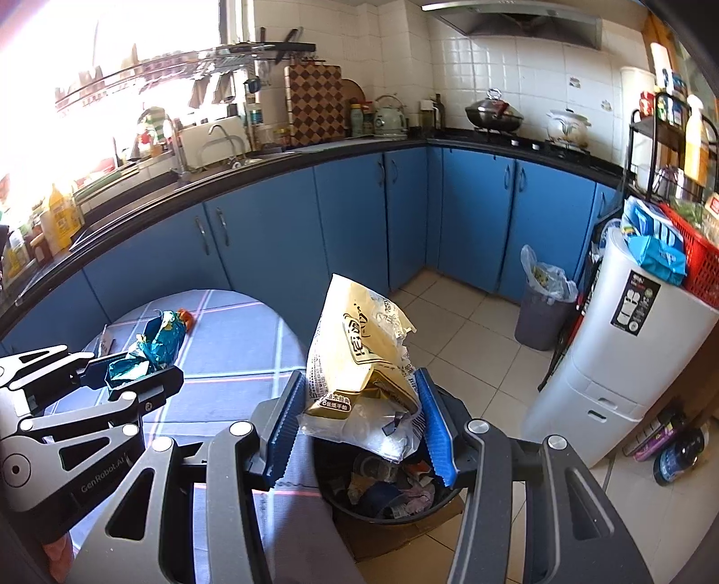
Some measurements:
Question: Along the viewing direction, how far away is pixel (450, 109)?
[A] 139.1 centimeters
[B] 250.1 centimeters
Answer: A

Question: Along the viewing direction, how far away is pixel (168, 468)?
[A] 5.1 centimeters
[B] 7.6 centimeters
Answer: A

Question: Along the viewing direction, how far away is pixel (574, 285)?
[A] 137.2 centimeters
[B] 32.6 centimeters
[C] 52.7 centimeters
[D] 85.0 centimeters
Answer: D

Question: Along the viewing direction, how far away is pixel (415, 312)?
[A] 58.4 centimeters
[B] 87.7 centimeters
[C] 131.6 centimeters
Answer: C

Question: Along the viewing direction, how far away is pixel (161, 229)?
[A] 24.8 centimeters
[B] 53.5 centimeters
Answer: B

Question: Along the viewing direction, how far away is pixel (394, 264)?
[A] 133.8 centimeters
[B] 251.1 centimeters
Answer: A

